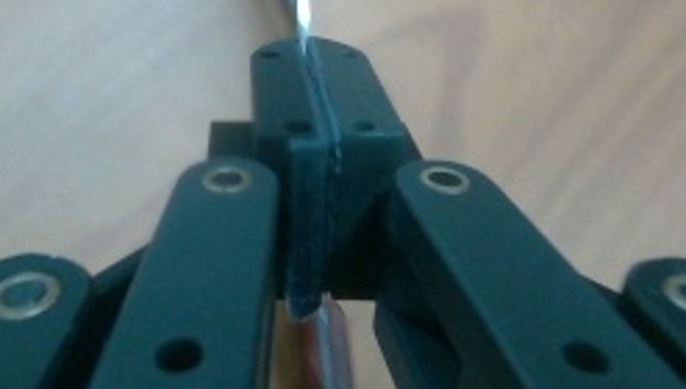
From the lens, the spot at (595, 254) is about 16.6 centimeters away.
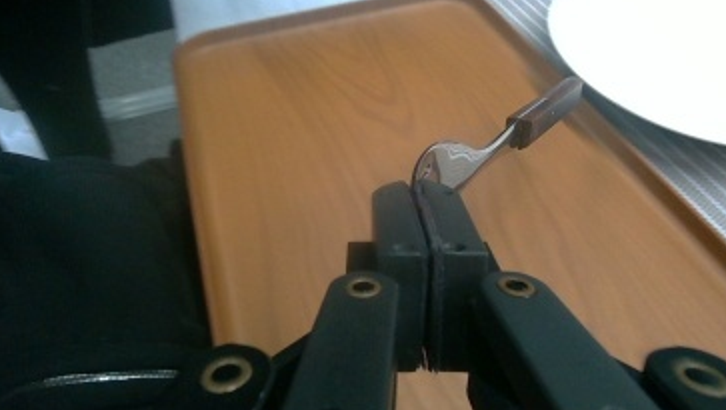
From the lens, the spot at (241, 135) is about 29.1 centimeters away.
